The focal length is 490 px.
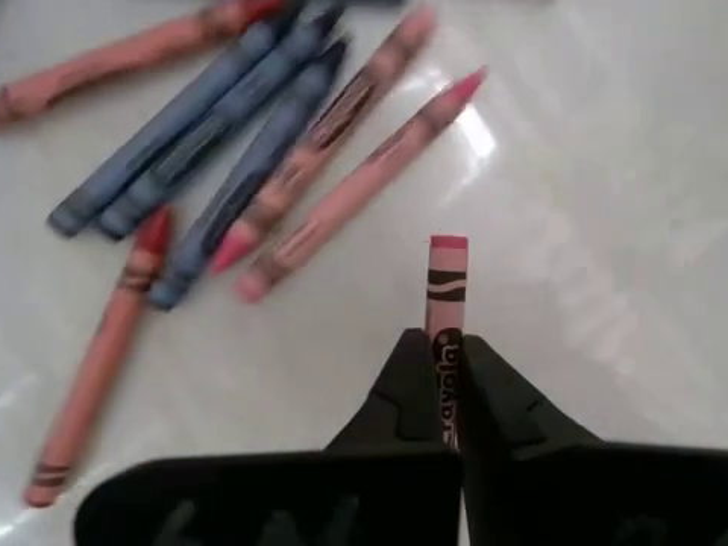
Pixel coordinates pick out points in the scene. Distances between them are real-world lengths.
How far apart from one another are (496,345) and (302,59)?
9.3cm

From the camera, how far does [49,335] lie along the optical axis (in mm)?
141

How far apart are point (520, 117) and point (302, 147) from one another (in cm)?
6.1

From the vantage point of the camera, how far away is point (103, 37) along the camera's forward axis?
5.51 inches

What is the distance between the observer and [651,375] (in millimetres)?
134

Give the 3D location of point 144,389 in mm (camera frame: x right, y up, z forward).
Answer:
(-60, -32, 140)

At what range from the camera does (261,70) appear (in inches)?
5.13

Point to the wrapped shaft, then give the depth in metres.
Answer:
(446, 329), 0.102 metres

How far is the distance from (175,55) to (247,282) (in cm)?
6.4

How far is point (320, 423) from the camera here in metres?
0.138

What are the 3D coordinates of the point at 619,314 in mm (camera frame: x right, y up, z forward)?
(72, -12, 134)

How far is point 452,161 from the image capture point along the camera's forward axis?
0.136m

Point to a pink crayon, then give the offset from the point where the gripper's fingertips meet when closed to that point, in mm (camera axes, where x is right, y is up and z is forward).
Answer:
[448, 266], offset (0, 21, -4)

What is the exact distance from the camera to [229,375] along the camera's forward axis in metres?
0.139

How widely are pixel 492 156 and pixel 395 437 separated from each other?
0.096 m

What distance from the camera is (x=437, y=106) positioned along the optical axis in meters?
0.132
